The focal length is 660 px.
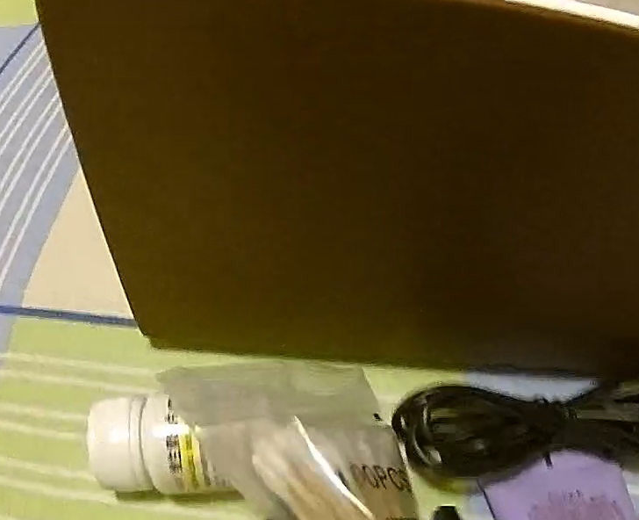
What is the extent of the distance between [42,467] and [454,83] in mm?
147

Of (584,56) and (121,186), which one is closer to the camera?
(584,56)

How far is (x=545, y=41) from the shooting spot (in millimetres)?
102

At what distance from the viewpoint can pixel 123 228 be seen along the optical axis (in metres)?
0.152

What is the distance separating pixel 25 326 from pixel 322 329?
0.322ft

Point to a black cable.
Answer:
(553,419)

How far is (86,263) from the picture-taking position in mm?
213

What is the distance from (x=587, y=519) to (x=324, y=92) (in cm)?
12.5

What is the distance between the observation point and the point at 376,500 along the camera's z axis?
0.443 ft

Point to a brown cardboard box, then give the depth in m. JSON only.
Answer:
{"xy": [518, 199], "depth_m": 0.132}

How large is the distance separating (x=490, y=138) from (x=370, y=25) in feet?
0.108

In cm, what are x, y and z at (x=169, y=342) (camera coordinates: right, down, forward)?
(-4.5, 2.4, 19.1)

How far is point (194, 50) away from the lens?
0.363 feet

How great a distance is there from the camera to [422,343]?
181 millimetres

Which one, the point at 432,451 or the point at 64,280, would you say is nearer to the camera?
the point at 432,451

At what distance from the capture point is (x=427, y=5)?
10.0cm

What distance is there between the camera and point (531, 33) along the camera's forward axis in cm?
10.1

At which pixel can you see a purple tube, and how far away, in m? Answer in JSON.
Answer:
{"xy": [570, 516], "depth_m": 0.154}

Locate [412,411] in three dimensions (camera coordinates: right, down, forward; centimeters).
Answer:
(2.5, 4.0, 17.0)

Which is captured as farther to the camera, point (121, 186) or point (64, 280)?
point (64, 280)

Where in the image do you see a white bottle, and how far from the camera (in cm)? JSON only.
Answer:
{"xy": [140, 454], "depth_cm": 15.2}
